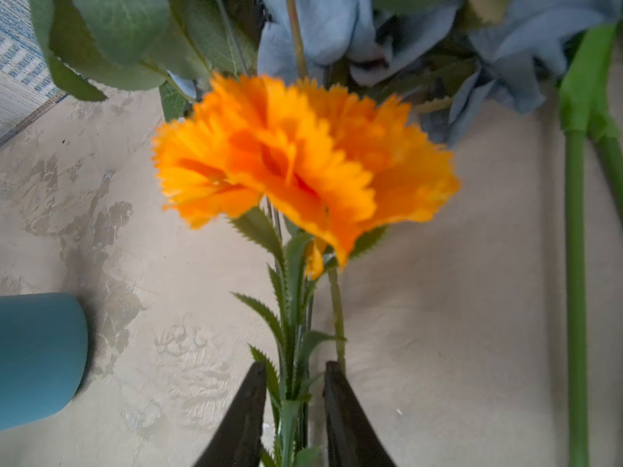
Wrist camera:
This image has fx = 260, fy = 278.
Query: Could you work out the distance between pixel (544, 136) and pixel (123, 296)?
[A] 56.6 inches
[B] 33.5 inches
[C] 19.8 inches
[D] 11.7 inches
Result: D
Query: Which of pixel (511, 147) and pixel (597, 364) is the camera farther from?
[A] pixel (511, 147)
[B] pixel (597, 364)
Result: A
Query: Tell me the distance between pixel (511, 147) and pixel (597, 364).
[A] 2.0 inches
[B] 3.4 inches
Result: B
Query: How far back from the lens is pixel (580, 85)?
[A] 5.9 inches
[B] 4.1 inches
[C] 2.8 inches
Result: B
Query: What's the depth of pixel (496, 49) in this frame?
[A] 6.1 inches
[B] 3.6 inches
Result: B
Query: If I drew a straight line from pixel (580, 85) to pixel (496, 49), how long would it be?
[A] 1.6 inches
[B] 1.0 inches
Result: A
